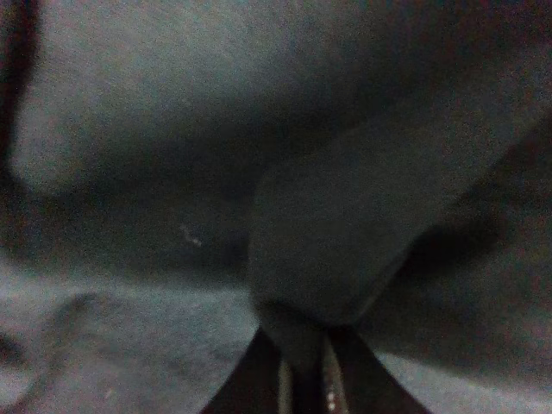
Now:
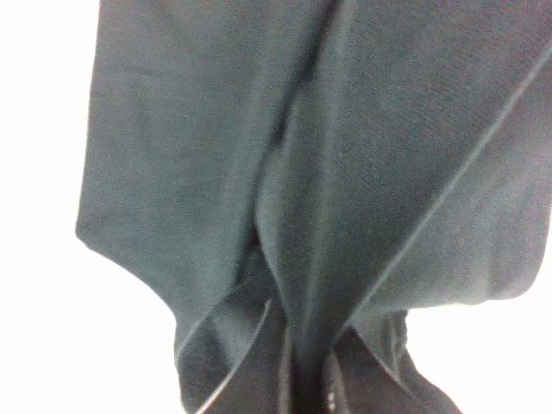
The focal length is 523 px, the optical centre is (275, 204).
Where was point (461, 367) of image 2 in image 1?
out of view
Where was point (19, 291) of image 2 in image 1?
out of view
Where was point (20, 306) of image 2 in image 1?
out of view
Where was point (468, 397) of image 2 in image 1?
out of view
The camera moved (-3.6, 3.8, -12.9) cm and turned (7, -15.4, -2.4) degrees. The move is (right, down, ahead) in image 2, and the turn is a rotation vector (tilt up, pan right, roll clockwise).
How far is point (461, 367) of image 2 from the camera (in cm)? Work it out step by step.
Match in image 1: out of view, so can't triangulate
Depth by eye ≈ 26.8 cm
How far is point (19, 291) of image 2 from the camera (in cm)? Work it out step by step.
Match in image 1: out of view, so can't triangulate
Depth by eye ≈ 37.3 cm
